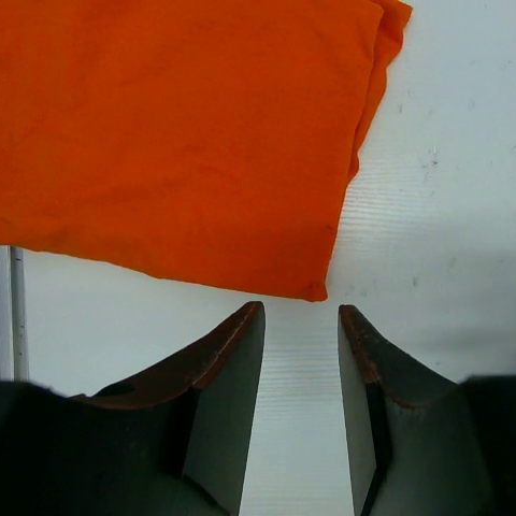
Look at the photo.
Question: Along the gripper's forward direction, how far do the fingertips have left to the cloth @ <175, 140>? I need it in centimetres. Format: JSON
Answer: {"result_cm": 15.3}

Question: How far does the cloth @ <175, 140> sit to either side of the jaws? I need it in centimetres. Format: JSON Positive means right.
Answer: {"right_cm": -8.7}

